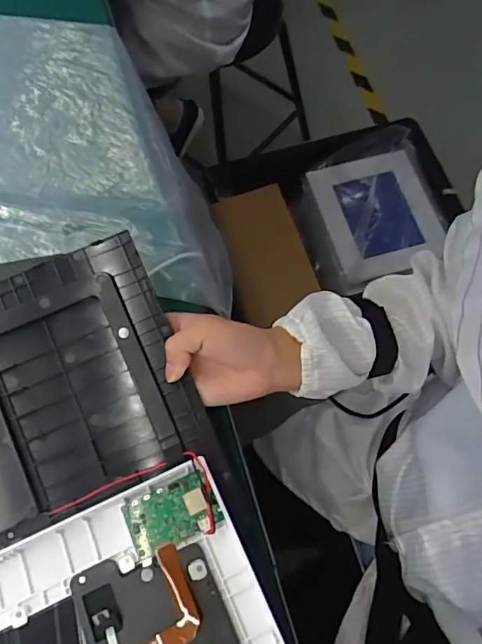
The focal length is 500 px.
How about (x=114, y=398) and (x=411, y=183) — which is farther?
(x=411, y=183)

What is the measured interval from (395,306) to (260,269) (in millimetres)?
502

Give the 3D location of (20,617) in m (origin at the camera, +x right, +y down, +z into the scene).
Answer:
(-0.146, 0.196, 0.334)

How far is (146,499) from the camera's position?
14.33 inches

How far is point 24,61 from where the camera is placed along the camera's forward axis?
571 mm

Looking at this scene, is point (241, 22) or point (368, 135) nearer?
point (241, 22)

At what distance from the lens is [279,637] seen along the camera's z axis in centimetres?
32.6

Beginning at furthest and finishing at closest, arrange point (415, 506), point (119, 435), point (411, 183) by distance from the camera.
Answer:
point (411, 183)
point (415, 506)
point (119, 435)

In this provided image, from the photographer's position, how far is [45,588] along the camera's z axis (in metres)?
0.34

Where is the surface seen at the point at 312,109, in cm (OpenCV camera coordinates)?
(20.2, -59.5, 141.5)

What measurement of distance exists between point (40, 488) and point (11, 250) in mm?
236

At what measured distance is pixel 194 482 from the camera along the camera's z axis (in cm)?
37.0

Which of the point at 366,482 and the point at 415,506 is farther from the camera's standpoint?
the point at 366,482

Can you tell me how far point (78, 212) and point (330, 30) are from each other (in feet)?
3.99

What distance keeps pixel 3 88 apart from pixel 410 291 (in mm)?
487

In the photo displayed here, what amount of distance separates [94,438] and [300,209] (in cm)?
92.9

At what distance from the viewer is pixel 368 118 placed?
142.5 cm

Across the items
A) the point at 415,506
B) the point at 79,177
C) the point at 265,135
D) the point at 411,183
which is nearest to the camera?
the point at 415,506

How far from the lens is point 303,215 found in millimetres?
1209

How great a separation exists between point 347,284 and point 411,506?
26.34 inches

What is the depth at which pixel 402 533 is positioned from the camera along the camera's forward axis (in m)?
0.45

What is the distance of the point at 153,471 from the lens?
377 mm

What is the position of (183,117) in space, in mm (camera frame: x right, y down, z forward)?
(-137, -492, 1213)
